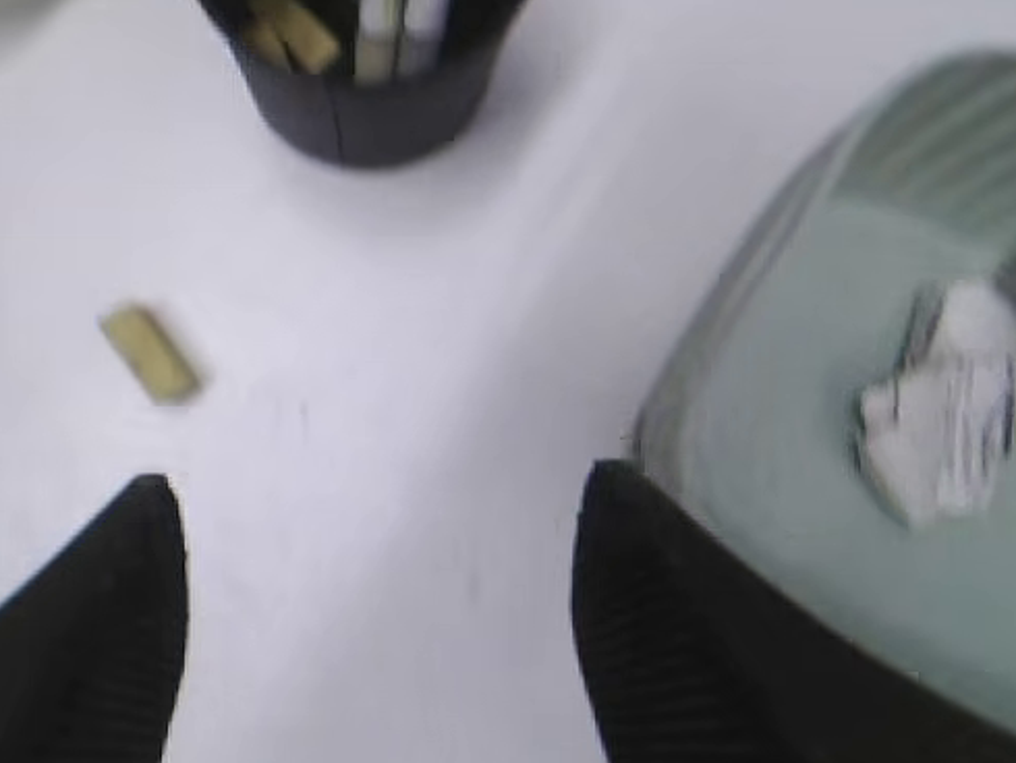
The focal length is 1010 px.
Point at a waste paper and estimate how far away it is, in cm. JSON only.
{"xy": [946, 411], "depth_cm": 29.6}
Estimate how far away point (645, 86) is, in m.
0.32
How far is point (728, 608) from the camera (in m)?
0.09
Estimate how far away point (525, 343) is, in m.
0.32
